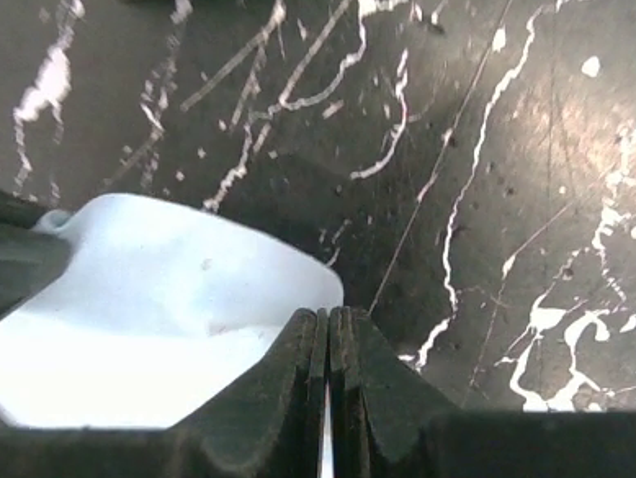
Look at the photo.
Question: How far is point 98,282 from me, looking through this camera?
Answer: ~6.4 in

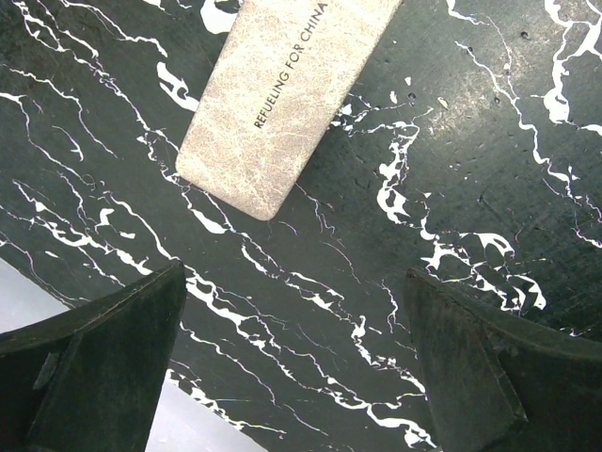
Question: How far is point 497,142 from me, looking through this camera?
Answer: ~8.7 in

